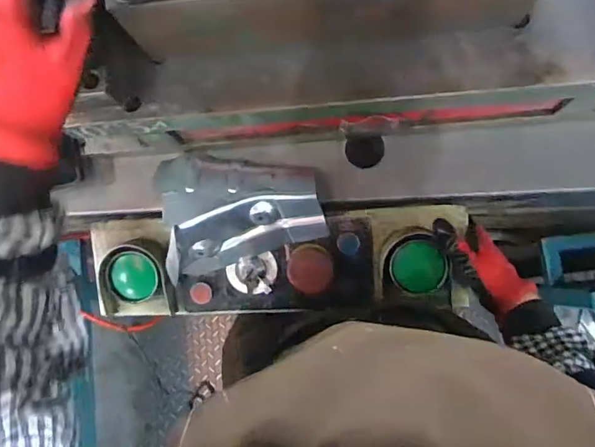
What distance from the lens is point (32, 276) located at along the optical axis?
34.2 cm

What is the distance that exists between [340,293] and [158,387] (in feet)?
3.062

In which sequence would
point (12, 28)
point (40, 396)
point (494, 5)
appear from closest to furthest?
point (12, 28) → point (40, 396) → point (494, 5)

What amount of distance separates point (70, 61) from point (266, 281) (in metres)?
0.390

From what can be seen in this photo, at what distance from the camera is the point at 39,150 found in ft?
1.091

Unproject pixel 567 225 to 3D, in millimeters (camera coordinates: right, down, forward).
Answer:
(542, 4, 991)

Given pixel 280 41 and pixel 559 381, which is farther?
pixel 280 41

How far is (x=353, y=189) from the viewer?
632 millimetres

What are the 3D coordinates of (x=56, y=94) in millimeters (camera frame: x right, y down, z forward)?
(-159, -85, 317)

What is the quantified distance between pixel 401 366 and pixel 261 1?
1.151 ft

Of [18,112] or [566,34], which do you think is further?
[566,34]

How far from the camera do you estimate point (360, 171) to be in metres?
0.631

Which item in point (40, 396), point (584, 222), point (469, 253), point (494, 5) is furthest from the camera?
point (584, 222)

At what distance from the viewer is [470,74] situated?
492 mm

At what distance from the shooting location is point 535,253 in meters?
1.024

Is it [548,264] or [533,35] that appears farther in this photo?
[548,264]

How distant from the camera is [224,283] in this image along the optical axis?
2.123 ft

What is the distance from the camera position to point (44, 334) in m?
0.356

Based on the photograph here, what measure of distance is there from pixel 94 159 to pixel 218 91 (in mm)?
227

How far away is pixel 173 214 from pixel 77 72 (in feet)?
0.860

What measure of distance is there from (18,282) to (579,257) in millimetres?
1330

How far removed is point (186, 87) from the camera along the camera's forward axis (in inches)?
20.40

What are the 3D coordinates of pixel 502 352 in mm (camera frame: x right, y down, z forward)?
(135, 85, 325)
